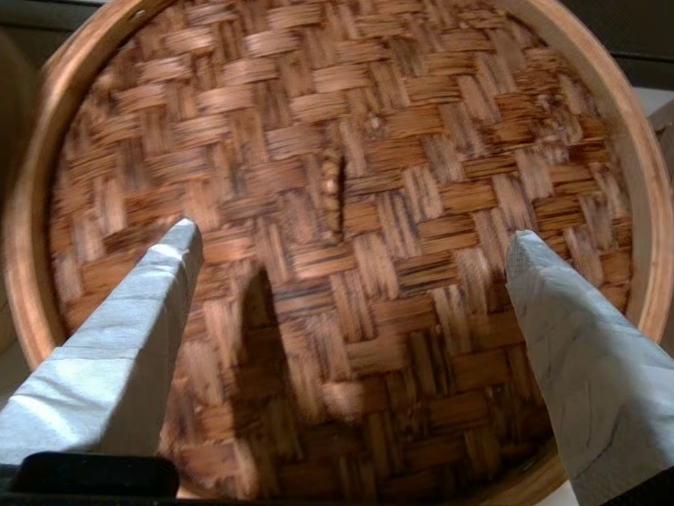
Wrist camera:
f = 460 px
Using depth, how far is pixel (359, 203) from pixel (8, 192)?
13.8 cm.

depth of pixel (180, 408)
16.7 cm.

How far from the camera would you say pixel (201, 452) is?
16.5 cm.

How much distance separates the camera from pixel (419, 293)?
17.4 cm.

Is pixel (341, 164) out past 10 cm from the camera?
Yep.

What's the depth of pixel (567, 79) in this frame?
20.6 cm.

